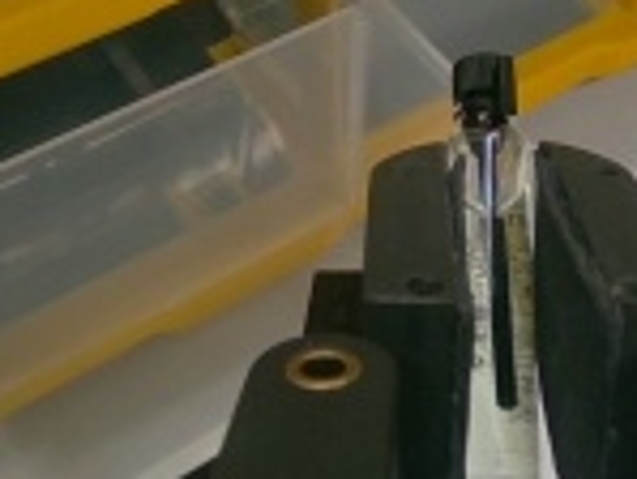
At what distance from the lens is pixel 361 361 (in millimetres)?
73

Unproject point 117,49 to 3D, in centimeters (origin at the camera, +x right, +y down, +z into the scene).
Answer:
(-6.3, -6.0, 29.4)

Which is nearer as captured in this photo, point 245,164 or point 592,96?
point 245,164

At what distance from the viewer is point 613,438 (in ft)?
0.25

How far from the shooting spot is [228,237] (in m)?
0.24

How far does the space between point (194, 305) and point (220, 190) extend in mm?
47

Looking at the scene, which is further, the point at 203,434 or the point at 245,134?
the point at 203,434

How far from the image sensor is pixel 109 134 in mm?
185

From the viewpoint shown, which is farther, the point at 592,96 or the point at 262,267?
the point at 592,96

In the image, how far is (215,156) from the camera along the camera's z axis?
210 millimetres

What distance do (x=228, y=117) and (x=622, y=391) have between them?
0.14m

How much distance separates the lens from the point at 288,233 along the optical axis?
0.25 m

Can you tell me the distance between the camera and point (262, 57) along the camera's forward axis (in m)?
0.20

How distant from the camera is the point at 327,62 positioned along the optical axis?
20.6 cm

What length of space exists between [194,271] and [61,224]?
1.89 inches

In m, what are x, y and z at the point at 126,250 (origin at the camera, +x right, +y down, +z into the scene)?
(-0.044, 0.002, 0.218)

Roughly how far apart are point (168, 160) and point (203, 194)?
1.9 cm

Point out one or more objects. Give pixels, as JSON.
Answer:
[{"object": "small clear vial", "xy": [493, 280]}]
